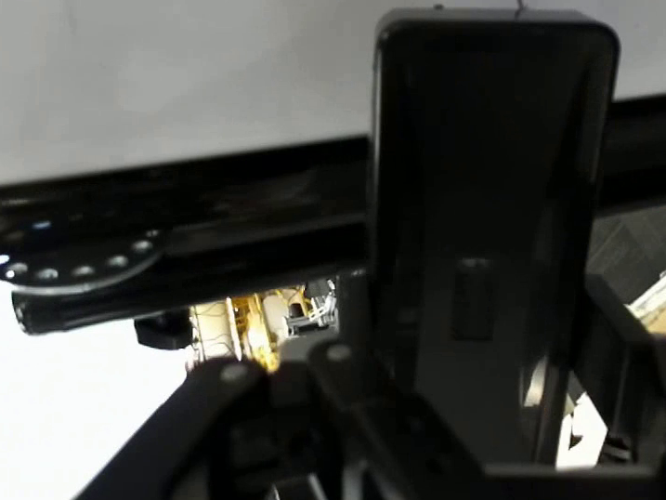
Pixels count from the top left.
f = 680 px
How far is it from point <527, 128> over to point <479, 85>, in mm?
14 mm.
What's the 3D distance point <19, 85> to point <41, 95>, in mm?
7 mm.
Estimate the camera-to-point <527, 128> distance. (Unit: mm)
140 mm.
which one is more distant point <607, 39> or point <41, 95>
Point <41, 95>.
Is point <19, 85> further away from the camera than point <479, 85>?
Yes.
